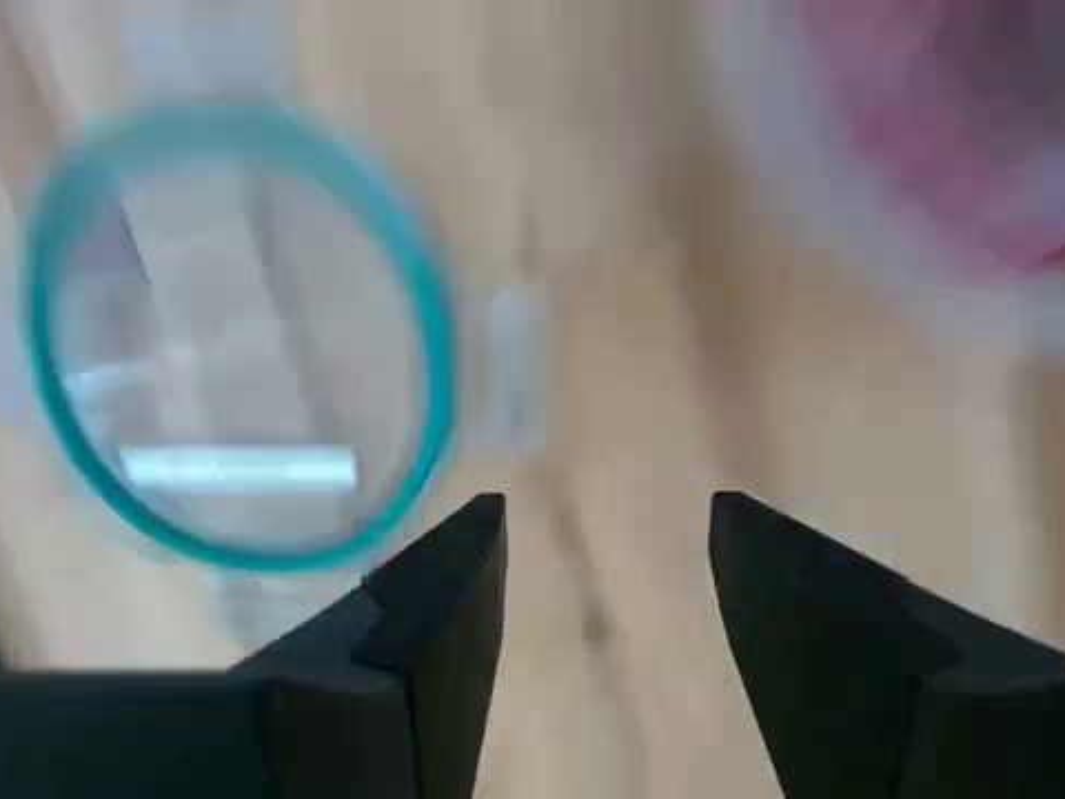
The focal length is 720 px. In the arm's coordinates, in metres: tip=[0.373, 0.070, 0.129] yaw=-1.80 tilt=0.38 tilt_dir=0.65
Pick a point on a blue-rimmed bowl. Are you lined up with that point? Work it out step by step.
Blue-rimmed bowl: pixel (236, 334)
Spot straight below the gripper: (702, 425)
Offset right in the picture: about -0.163 m
Offset up in the picture: about 0.030 m
Picture right, in the arm's axes = (cos(yaw), sin(yaw)) = (cos(-1.80), sin(-1.80)) = (-0.227, -0.974)
Picture up, in the arm's axes = (-sin(yaw), cos(yaw)) = (0.974, -0.227)
Move = offset right * picture right + offset up * picture up = -0.163 * (-0.227, -0.974) + 0.030 * (0.974, -0.227) = (0.066, 0.152) m
Goal = tip + move = (0.373, 0.070) + (0.066, 0.152) = (0.439, 0.222) m
Distance to move = sqrt(0.066^2 + 0.152^2) = 0.166 m
Lined up (within 0.02 m)? 0.166 >= 0.02, so no
